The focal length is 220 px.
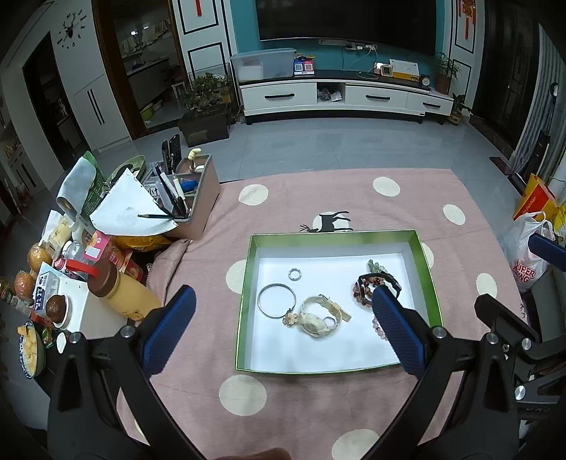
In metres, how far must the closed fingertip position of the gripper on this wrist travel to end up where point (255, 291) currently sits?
0.225

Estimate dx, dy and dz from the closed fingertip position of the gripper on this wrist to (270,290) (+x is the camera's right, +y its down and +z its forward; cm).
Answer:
(-2.0, 7.5, 22.1)

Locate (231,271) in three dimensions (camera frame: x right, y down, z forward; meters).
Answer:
(-0.093, 0.086, 0.382)

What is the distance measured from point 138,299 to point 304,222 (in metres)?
0.345

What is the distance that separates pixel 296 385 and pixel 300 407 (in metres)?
0.038

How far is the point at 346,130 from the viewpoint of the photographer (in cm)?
156.0

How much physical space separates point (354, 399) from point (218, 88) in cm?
201.8

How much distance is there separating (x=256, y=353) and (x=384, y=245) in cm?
27.5

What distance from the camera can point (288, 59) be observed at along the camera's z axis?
1.292 metres

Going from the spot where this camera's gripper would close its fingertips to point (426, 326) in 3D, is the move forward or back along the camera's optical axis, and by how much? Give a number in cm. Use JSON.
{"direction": "back", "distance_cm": 6.2}

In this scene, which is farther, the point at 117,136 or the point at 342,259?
the point at 117,136

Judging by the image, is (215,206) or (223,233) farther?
(215,206)

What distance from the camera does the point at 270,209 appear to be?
1.547 feet

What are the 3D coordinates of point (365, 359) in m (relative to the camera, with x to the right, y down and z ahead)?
(0.123, 0.202, 0.262)

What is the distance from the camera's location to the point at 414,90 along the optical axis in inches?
54.70

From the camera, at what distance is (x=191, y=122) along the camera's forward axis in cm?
143.9

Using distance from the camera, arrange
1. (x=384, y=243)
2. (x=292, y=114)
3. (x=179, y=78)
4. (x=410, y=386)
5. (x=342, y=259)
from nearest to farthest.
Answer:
(x=410, y=386) → (x=384, y=243) → (x=342, y=259) → (x=292, y=114) → (x=179, y=78)

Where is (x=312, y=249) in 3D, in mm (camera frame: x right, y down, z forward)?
(50, 42, 363)

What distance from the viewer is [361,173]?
1.716 ft

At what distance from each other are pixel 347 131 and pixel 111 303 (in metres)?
1.735

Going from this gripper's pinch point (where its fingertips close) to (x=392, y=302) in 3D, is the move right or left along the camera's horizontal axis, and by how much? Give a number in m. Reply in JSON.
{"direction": "right", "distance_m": 0.052}

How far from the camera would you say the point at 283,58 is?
1275 millimetres

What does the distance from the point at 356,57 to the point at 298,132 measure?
985mm

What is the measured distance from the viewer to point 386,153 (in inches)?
52.86

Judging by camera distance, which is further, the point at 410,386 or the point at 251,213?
the point at 251,213

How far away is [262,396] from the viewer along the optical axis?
24.1 cm

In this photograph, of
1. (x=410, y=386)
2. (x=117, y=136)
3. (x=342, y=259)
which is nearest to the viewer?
(x=410, y=386)
